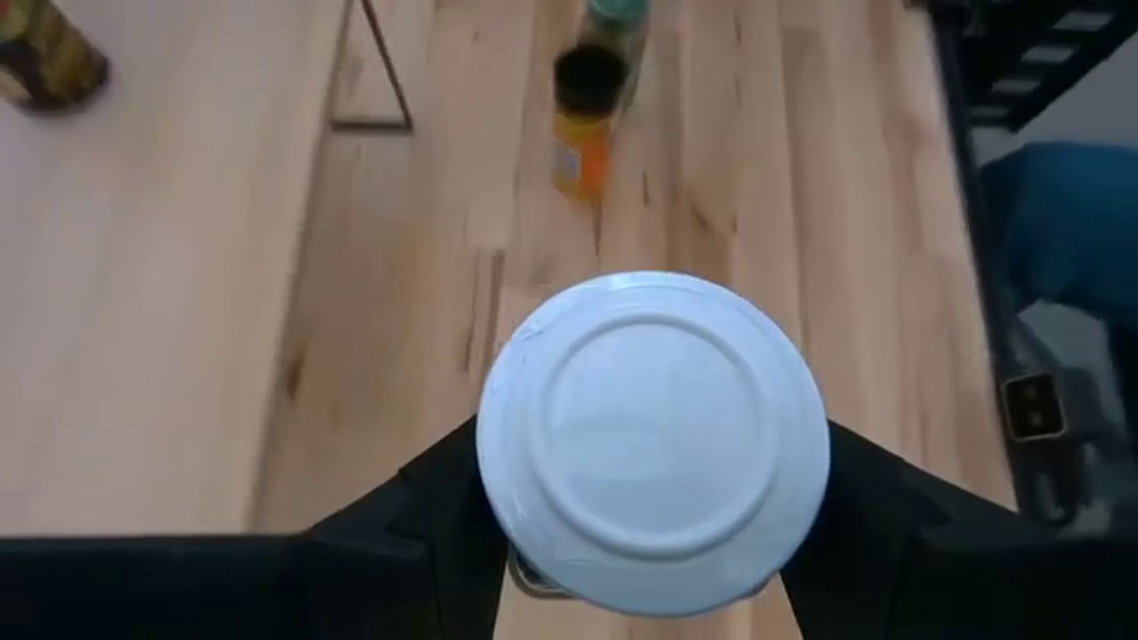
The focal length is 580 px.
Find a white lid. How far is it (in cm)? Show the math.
Location: (653, 438)
Endpoints: (477, 443), (827, 443)
Span in pixels = 827 - 477 = 350 px
Real span: about 4.5 cm
Depth = focal length * real span / span in pixels = 580 * 4.5 / 350 = 7.5 cm
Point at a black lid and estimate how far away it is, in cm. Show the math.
Location: (591, 70)
Endpoints: (555, 80), (625, 80)
Span in pixels = 625 - 555 = 70 px
Real span: about 4.3 cm
Depth = focal length * real span / span in pixels = 580 * 4.3 / 70 = 35.6 cm
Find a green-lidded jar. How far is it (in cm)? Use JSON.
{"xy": [54, 64], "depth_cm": 26.9}
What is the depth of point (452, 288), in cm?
42.4
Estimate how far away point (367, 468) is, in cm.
38.0
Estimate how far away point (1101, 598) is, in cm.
3.7
